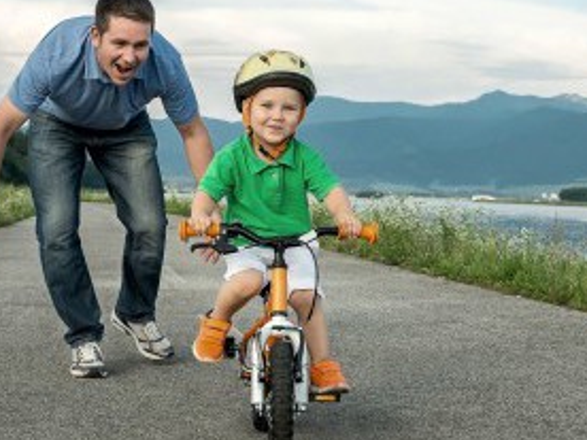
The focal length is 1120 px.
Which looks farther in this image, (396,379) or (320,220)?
(320,220)

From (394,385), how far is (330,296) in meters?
4.67

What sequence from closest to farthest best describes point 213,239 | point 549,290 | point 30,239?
point 213,239 → point 549,290 → point 30,239

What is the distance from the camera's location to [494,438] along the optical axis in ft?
15.4

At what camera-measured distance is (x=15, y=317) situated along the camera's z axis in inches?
341

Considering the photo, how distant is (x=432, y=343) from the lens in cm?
759

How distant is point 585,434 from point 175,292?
6.61 metres

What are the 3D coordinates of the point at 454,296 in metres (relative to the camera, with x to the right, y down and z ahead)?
(1.54, 0.73, 10.72)

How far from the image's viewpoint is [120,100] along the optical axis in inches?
227

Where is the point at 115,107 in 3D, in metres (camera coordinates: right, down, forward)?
(-0.91, -0.58, 5.80)

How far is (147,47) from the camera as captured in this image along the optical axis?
5313 millimetres

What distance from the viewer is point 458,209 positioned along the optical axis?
16.3 m

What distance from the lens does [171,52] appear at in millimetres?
5934

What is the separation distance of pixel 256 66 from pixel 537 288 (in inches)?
270

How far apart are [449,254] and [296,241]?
9.99m

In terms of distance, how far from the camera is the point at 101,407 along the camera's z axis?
5298 millimetres

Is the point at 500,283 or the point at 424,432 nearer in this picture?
the point at 424,432

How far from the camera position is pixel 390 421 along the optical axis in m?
5.07

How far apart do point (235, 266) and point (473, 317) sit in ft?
15.6

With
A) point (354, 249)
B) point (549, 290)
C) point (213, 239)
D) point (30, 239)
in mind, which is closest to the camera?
point (213, 239)

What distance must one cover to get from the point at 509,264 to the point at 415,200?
5891 millimetres

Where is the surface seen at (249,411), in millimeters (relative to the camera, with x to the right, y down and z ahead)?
(-203, 893, 5241)

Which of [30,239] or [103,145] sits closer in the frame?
[103,145]
